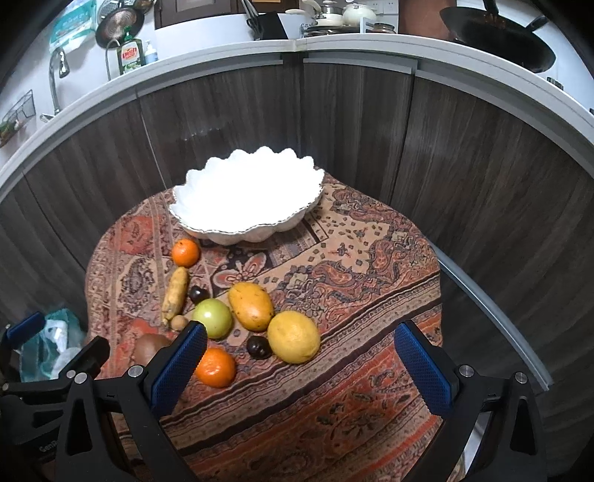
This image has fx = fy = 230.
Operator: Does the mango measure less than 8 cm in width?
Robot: Yes.
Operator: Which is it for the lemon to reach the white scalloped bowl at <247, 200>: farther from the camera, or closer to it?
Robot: Farther.
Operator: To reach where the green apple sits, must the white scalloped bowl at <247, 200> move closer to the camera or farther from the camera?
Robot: Closer.
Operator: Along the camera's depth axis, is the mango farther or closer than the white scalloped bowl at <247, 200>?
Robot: Closer.
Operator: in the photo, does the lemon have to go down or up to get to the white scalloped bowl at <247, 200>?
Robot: Up.
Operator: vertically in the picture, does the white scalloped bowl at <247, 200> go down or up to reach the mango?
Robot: Down.
